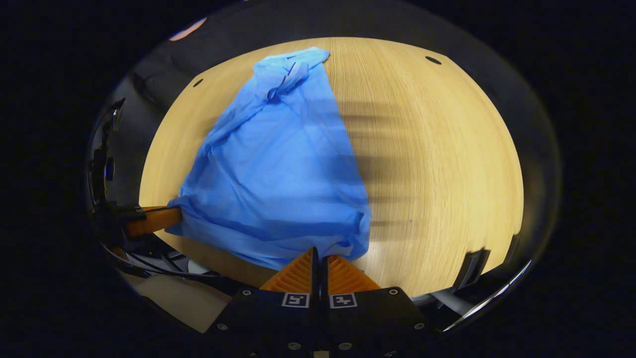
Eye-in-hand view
The table at (437, 164) — depth, in metres? Just the number.
0.168
Ranking the point at (440, 256) and the point at (198, 147) by distance from the camera, which comes out farther?
point at (198, 147)
I want to know how far the shirt at (282, 169) is from the camera. Answer in metres. Just the number.
0.197
